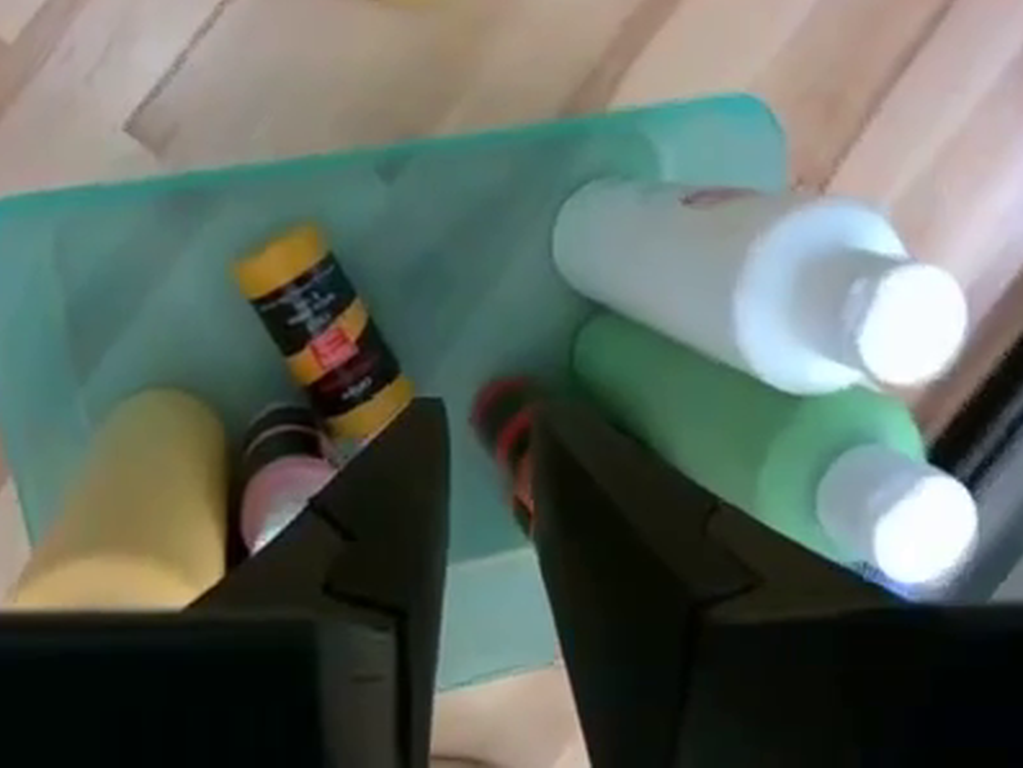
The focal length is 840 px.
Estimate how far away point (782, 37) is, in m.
0.34
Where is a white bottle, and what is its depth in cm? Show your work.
Pixel: (776, 279)
Edge pixels: (752, 371), (768, 194)
Apparent size = √((768 − 752)² + (371 − 194)²) = 178 px
True size ≈ 4.4 cm
Distance from the camera = focal length × true size ÷ apparent size = 840 × 4.4 ÷ 178 = 20.8 cm
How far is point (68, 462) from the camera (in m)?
0.31
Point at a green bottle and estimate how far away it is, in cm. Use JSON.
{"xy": [810, 460], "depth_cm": 20.8}
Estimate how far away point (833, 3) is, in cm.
34.0
